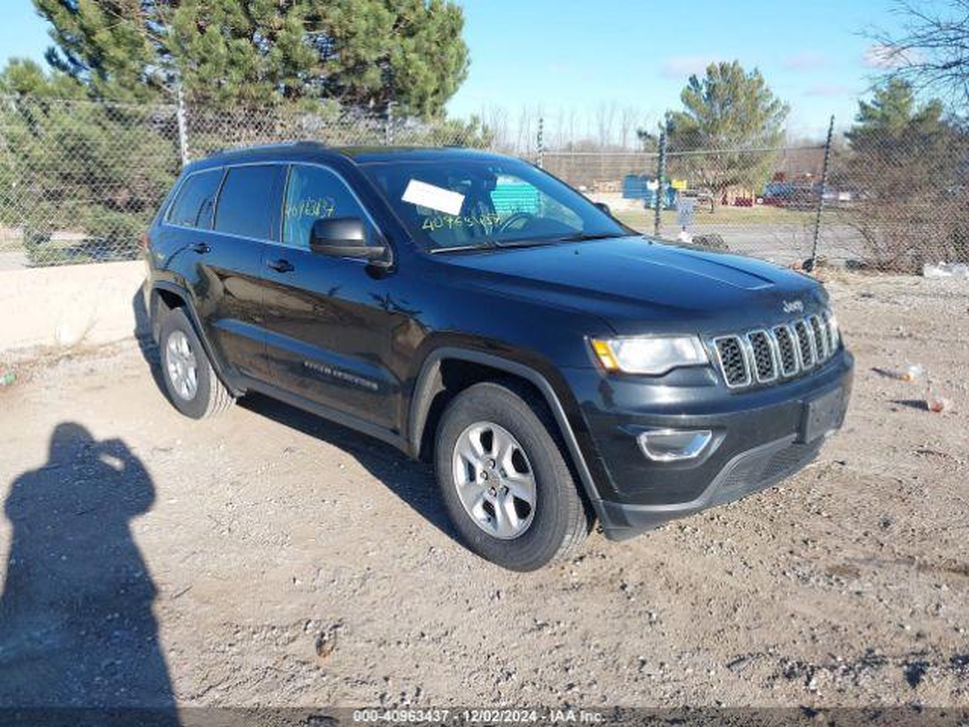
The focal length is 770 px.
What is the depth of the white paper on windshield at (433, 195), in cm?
403.1
